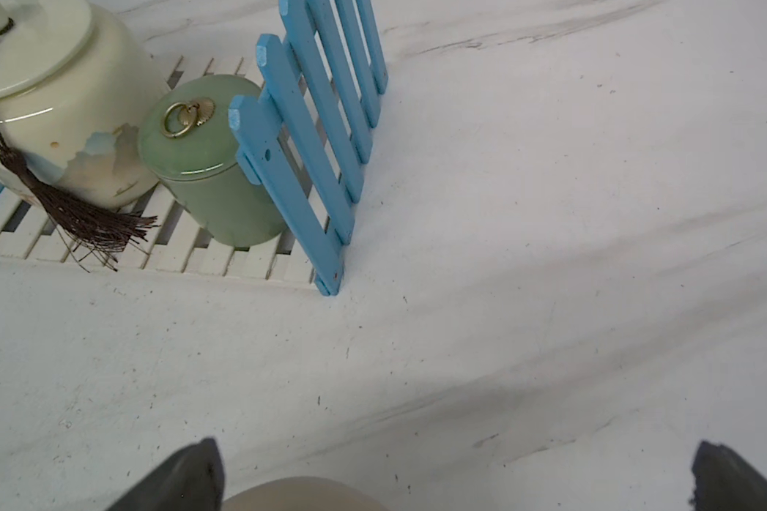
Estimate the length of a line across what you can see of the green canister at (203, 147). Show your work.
Actual size: about 10.5 cm
Edge pixels: (191, 80), (222, 243)
Apparent size = sqrt((222 - 191)^2 + (243 - 80)^2) = 166 px
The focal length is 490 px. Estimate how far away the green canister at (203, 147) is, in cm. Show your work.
Depth = focal length * actual size / apparent size = 490 * 10.5 / 166 = 31.0 cm
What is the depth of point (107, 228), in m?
0.36
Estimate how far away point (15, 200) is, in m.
0.40
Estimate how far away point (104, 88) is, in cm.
31.6
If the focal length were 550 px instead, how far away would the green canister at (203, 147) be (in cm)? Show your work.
Depth = focal length * actual size / apparent size = 550 * 10.5 / 166 = 34.8 cm
